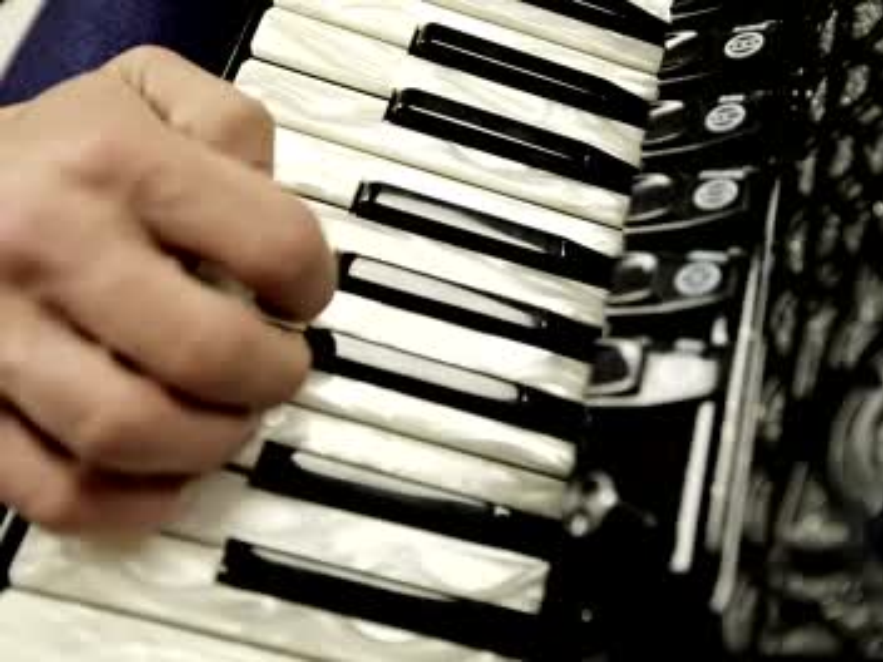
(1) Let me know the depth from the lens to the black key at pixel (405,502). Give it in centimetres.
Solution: ~55 cm
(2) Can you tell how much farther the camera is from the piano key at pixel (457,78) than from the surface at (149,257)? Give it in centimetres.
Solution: ~14 cm
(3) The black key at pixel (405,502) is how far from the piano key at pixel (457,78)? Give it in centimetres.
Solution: ~15 cm
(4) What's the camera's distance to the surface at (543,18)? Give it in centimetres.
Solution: ~64 cm
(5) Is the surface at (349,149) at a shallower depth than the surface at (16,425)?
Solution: No
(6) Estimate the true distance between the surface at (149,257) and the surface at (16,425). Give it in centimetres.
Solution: ~6 cm
